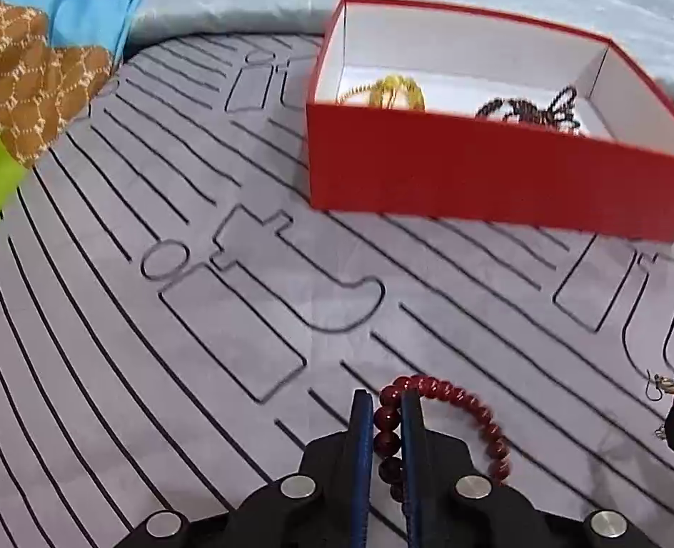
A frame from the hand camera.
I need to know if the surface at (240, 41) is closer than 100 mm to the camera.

nope

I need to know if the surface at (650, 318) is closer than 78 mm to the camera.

nope

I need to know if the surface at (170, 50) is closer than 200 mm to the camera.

nope

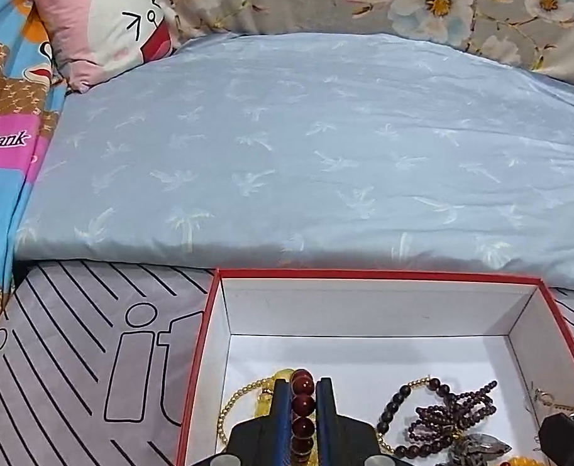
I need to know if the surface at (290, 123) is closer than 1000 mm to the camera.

yep

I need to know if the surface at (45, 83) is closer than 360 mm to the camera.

nope

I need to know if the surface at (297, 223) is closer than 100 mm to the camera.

nope

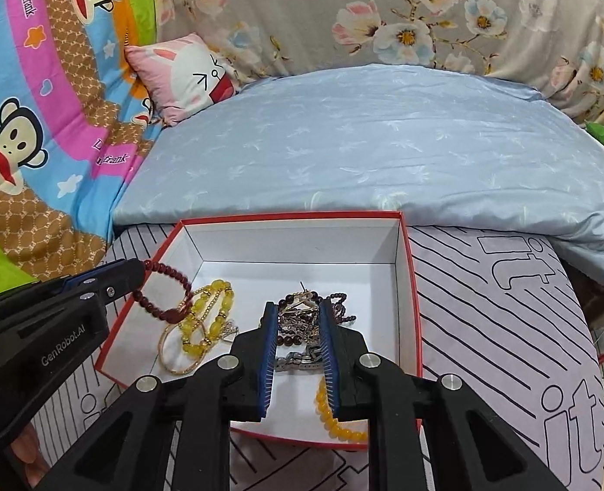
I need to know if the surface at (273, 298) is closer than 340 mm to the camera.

yep

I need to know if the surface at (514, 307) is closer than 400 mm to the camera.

yep

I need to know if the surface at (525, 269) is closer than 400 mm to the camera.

yep

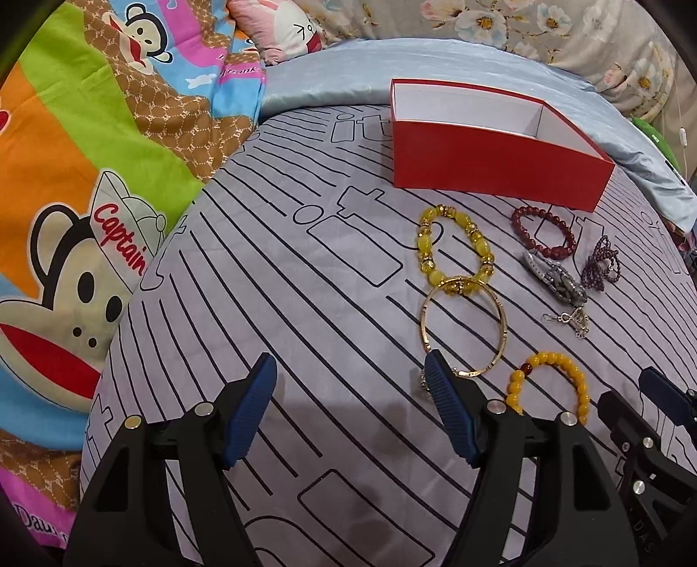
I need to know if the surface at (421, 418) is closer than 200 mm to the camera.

yep

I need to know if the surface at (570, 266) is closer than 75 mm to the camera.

nope

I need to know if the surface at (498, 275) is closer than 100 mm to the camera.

nope

